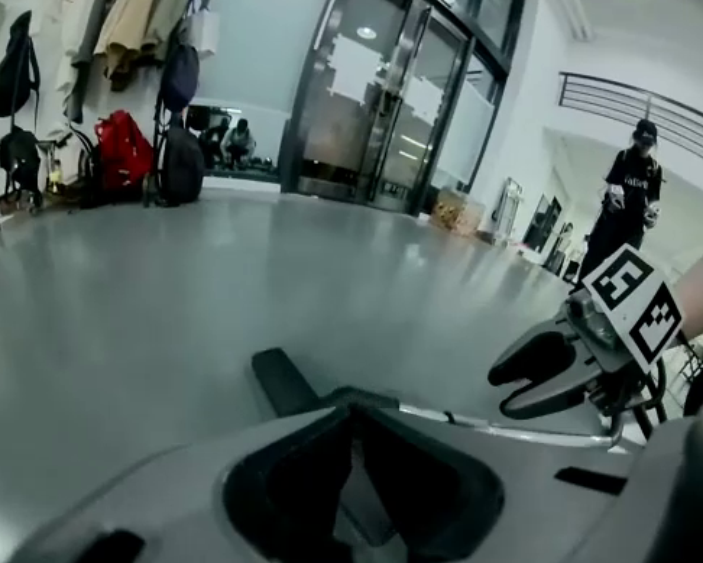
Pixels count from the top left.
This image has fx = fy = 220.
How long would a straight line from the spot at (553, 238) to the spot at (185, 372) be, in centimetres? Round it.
771 centimetres.

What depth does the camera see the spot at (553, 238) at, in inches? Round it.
192 inches.

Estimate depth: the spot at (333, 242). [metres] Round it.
0.89 metres.

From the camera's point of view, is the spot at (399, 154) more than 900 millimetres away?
Yep.

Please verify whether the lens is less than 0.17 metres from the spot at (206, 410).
Nope.

